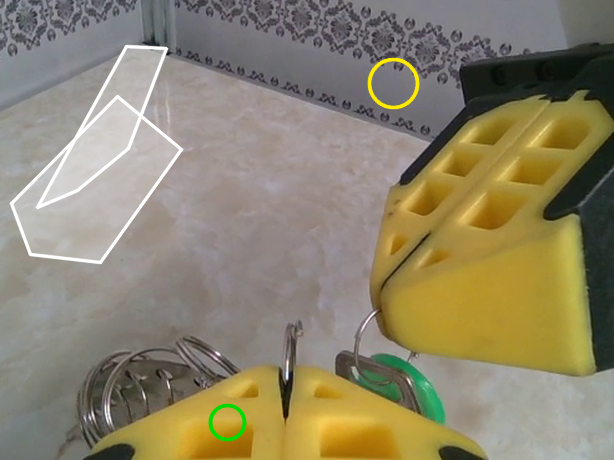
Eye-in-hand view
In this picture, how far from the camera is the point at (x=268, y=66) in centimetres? 73.5 centimeters.
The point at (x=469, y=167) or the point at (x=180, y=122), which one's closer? The point at (x=469, y=167).
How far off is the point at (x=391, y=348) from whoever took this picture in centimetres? 36.6 centimeters.
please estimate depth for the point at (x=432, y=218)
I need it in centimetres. 10.9 centimeters.
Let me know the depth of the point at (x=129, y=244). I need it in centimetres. 40.9 centimeters.
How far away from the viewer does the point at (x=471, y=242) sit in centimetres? 9.7 centimeters.
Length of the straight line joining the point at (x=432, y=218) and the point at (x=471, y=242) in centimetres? 1.4 centimeters.
